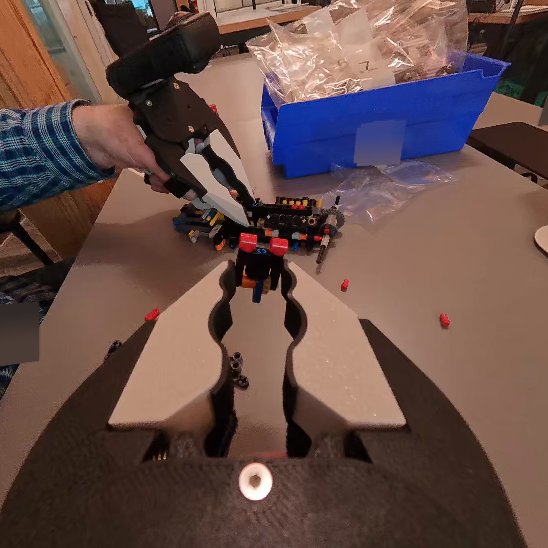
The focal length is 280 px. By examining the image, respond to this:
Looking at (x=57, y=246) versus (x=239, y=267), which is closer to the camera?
(x=239, y=267)

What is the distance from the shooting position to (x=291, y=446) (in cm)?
17.4

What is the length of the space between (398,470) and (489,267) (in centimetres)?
28.1

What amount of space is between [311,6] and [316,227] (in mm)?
1867

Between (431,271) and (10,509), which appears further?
(431,271)

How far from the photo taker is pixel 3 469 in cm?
17.6

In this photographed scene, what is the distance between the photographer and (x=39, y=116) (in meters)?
0.294

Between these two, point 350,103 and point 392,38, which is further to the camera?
point 392,38

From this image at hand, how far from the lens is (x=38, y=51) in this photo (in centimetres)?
55.0

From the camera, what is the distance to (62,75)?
11.333 feet

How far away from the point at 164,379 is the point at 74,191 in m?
0.722

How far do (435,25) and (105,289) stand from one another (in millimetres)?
524

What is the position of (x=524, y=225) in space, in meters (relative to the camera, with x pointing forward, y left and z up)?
(0.307, -0.259, 0.049)

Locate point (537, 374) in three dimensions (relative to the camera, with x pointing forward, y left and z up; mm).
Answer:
(196, -179, -70)

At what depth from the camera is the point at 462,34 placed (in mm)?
383

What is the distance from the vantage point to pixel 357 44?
414 millimetres

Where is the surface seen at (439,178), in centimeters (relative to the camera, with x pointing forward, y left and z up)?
(38.4, -21.4, 12.3)

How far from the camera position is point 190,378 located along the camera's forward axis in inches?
2.75

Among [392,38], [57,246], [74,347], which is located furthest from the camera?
[57,246]

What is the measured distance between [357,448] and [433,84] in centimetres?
43.8

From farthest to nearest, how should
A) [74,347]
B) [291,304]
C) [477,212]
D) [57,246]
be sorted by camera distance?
[57,246]
[477,212]
[74,347]
[291,304]

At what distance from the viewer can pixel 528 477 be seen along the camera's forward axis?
0.155m

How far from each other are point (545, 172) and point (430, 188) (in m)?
0.137
